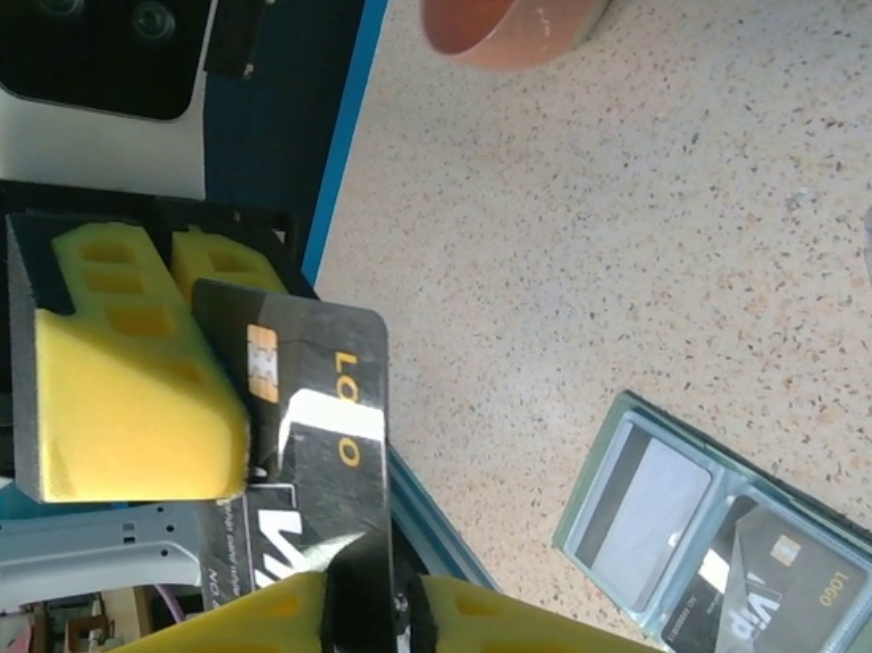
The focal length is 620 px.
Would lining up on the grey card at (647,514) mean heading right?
Yes
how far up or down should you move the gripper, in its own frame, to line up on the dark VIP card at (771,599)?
Go 13.0 centimetres down.
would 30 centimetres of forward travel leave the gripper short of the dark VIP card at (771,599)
No
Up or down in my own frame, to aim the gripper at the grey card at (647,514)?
It's down in the gripper's frame.
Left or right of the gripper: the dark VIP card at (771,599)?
I'm going with right.
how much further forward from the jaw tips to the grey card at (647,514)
Approximately 18.5 centimetres.
